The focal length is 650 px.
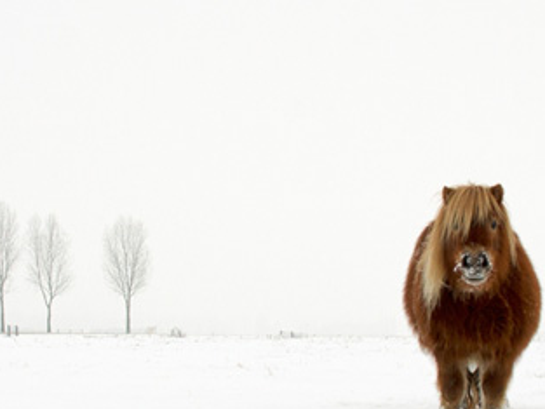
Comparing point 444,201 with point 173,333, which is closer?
point 444,201

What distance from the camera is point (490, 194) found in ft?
24.7

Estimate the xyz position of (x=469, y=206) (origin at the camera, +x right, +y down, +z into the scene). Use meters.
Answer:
(2.07, 0.02, 7.24)

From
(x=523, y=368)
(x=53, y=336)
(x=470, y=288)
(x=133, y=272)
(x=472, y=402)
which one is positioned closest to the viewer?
(x=470, y=288)

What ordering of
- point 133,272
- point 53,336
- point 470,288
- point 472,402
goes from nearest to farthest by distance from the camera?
point 470,288 → point 472,402 → point 53,336 → point 133,272

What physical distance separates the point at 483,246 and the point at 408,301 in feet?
6.40

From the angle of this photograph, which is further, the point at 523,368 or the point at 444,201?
the point at 523,368

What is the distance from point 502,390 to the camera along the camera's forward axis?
737 cm

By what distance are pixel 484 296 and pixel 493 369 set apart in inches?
31.9

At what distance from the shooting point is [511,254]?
7583mm

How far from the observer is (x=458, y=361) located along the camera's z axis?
7493 millimetres

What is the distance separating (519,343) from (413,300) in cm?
125

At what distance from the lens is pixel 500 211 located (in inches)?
295

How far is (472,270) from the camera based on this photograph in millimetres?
6767

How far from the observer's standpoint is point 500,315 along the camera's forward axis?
744cm

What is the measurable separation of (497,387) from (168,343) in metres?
16.4

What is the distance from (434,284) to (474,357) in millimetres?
923

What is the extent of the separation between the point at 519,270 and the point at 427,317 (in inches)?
46.0

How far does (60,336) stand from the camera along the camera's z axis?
2705 cm

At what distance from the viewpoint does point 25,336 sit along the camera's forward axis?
2635 centimetres

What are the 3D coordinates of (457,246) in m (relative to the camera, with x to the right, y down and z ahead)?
(1.94, 0.45, 7.21)

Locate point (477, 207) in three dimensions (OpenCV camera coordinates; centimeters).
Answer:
(216, 4, 725)

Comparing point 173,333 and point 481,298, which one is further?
point 173,333
